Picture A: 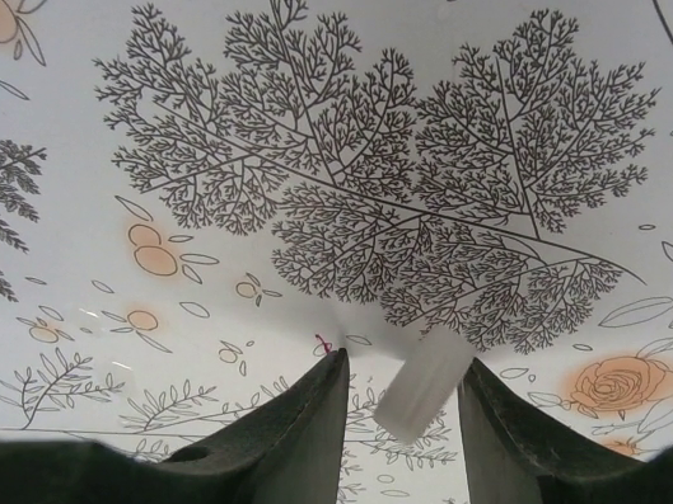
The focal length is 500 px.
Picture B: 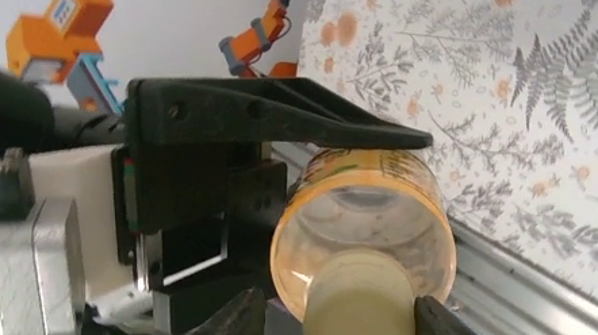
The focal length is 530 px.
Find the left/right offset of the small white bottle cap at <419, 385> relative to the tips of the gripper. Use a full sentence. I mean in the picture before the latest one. The lateral move that lines the hand up with the small white bottle cap at <419, 385> is 0.005 meters to the right.
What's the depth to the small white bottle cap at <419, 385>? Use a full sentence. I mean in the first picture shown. Along the camera's viewing axis, the small white bottle cap at <419, 385> is 0.134 meters out.
